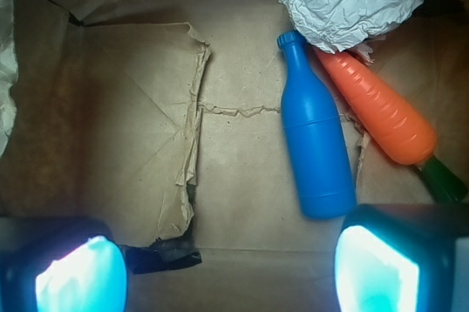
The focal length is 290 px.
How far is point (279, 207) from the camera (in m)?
0.18
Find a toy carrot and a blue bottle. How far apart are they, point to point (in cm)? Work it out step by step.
Toy carrot: at (380, 113), depth ~ 15.8 cm
Blue bottle: at (316, 138), depth ~ 15.8 cm
Offset in the image plane ~ 3.9 cm
Depth offset = 15.8 - 15.8 = 0.0 cm
Distance = sqrt(offset in the image plane**2 + depth offset**2) = sqrt(3.9**2 + 0.0**2) = 3.9 cm
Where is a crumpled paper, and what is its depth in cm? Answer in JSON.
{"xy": [345, 3], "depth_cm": 13.7}
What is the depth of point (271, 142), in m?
0.19
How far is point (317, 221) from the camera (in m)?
0.18
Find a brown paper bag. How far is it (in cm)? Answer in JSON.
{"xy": [123, 138], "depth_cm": 19.8}
